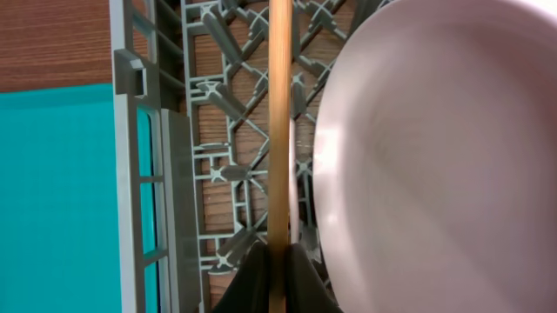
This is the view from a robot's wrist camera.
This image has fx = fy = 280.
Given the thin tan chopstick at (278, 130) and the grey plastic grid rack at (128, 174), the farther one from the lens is the grey plastic grid rack.
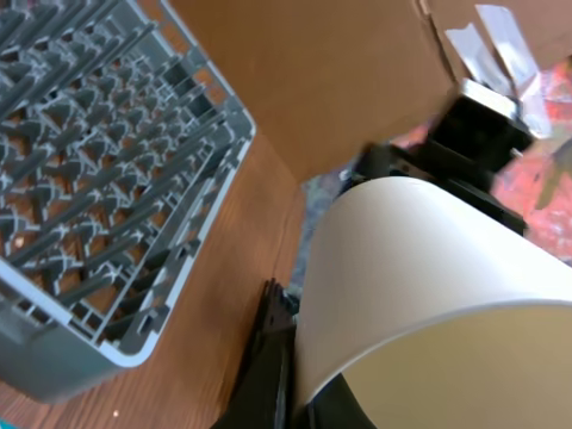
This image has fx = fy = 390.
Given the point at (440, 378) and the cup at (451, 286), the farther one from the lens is the point at (440, 378).
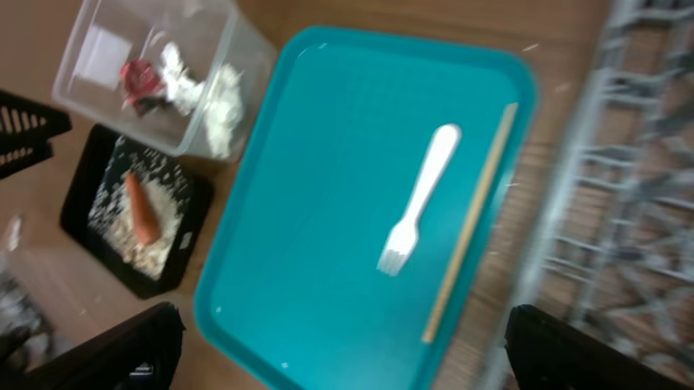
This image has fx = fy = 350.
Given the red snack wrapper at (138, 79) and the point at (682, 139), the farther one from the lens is the red snack wrapper at (138, 79).
